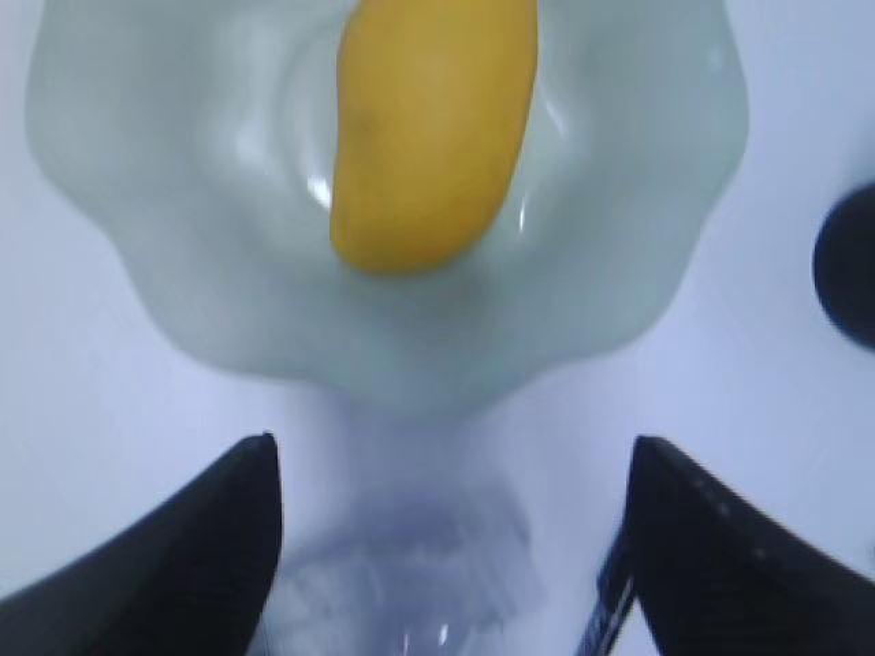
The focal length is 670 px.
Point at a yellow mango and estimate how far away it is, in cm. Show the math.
Location: (431, 123)
Edge pixels: (337, 132), (524, 141)
Apparent span = √((524 − 337)² + (141 − 132)²) = 187 px
Physical span ≈ 5.7 cm
Distance = focal length × physical span ÷ apparent span = 670 × 5.7 ÷ 187 = 20.4 cm
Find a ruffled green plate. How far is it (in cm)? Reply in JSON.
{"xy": [207, 315], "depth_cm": 24.1}
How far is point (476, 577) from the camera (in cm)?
25.7
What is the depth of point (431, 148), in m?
0.19
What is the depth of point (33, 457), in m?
0.23
